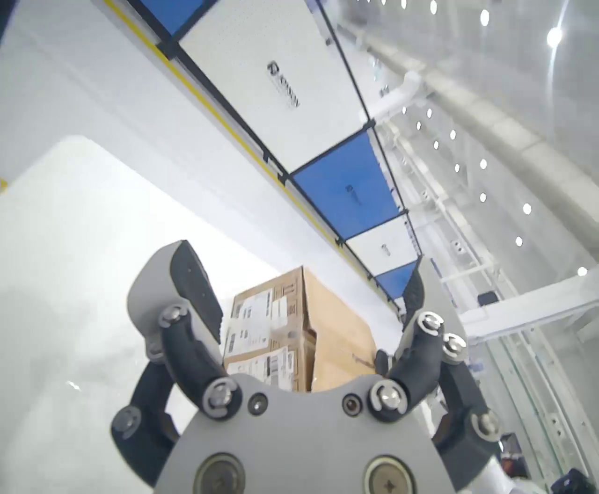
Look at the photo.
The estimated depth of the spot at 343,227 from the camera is 345.3 centimeters.
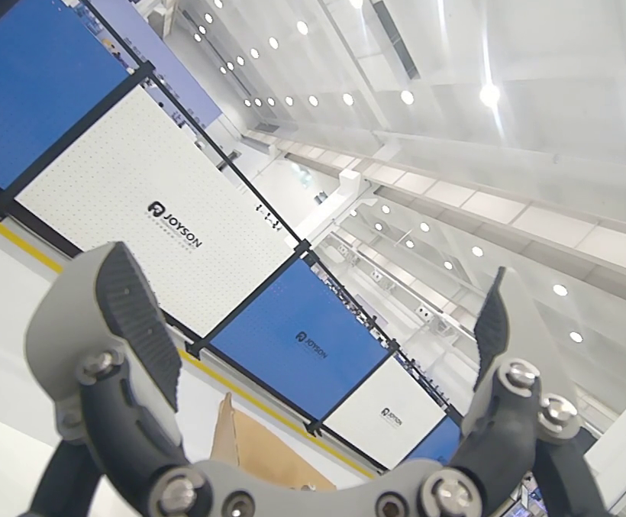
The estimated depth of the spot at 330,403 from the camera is 353.3 centimeters.
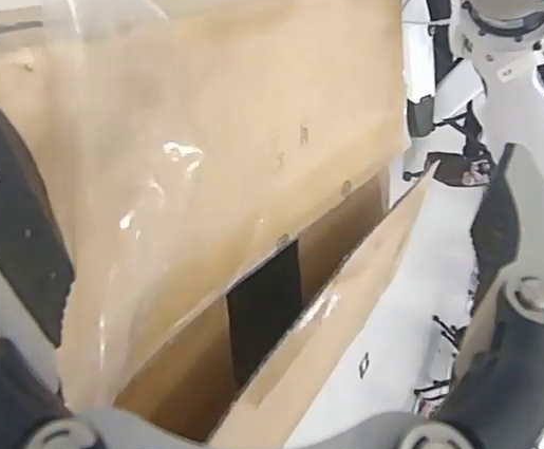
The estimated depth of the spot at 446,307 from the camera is 506.1 centimeters.
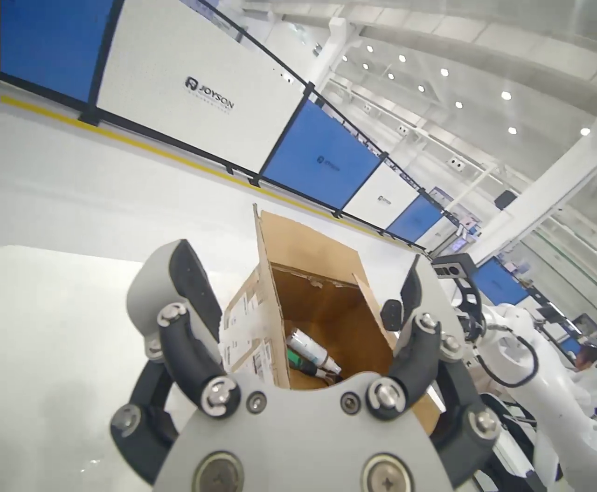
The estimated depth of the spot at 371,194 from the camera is 363.4 centimeters.
